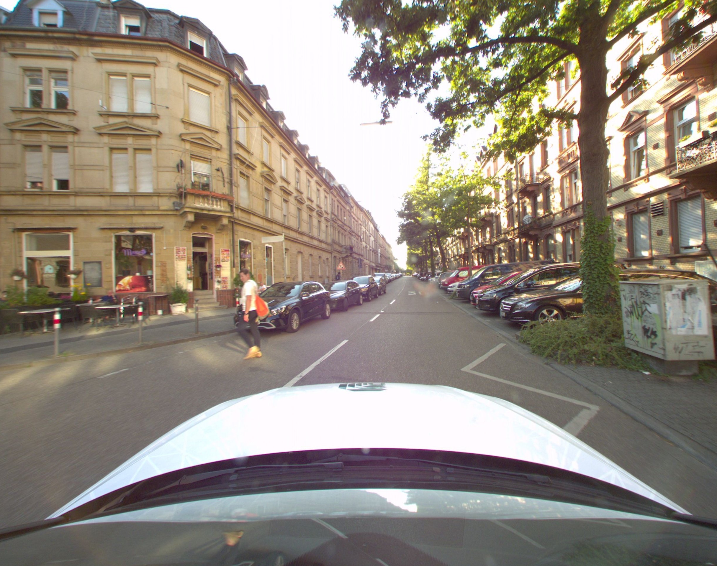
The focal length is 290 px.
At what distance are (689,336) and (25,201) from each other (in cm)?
2136

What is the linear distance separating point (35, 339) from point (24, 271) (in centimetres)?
695

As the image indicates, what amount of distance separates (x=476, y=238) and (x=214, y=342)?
44.0 metres

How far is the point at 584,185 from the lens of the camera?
5.62 m

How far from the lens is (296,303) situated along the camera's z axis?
342 inches

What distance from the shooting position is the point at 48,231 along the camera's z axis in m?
12.5

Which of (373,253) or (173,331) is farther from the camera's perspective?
(373,253)

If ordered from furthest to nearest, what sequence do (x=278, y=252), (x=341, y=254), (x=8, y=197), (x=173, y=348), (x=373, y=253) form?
(x=373, y=253) → (x=341, y=254) → (x=278, y=252) → (x=8, y=197) → (x=173, y=348)

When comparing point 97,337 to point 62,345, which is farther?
point 97,337

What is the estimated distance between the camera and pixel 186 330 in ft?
30.0

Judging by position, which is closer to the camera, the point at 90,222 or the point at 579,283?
the point at 579,283

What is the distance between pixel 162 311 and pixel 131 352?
6.92 metres

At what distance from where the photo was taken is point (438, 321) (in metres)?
9.61

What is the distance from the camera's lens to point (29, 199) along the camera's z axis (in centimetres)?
1250

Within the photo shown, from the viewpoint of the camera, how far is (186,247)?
13698mm

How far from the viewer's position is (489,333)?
24.5 feet

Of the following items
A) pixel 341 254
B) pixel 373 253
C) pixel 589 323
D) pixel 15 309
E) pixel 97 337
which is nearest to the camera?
pixel 589 323

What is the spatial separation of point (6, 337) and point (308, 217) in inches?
819

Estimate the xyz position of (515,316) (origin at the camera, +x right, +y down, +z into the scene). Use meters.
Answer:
(4.21, 0.89, 7.73)

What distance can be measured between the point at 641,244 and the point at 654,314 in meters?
13.9

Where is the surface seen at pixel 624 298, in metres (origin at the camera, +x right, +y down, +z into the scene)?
(4.04, 0.22, 4.37)

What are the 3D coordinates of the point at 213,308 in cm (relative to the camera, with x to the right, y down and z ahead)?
(-709, 120, 1396)

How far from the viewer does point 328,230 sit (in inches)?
1338
